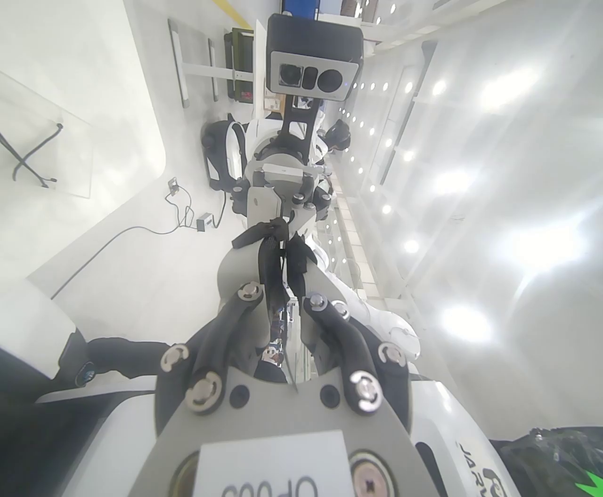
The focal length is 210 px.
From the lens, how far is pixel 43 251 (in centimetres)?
25.8

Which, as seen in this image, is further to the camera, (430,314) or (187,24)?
(430,314)

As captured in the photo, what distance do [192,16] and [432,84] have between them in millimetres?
5204

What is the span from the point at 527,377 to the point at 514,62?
194.59 inches

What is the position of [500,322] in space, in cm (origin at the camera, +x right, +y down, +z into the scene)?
(349.0, 125.2, 349.2)

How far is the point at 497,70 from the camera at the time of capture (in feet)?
11.739

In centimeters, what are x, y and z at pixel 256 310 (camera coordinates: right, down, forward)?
(-1.4, 2.6, 8.7)

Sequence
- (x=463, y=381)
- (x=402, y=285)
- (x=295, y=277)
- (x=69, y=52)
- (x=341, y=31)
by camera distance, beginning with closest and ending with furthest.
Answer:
(x=295, y=277) → (x=341, y=31) → (x=69, y=52) → (x=463, y=381) → (x=402, y=285)

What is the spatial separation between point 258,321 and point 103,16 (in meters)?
0.492

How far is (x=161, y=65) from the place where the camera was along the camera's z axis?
55.22 inches

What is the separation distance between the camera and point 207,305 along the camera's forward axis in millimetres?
2719

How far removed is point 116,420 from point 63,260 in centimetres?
99.3

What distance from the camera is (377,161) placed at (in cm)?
617.2

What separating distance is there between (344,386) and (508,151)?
512.6 centimetres

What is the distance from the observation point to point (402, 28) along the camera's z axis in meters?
4.880

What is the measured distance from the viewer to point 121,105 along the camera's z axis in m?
0.348

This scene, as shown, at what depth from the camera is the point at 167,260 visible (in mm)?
1725

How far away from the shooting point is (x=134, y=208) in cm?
131.6

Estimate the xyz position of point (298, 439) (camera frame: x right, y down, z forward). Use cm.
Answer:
(0.2, 4.6, 5.0)

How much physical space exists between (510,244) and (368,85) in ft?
18.282

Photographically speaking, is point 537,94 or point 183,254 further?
point 537,94

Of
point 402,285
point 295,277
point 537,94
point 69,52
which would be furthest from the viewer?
point 402,285

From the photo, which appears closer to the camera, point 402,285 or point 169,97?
point 169,97
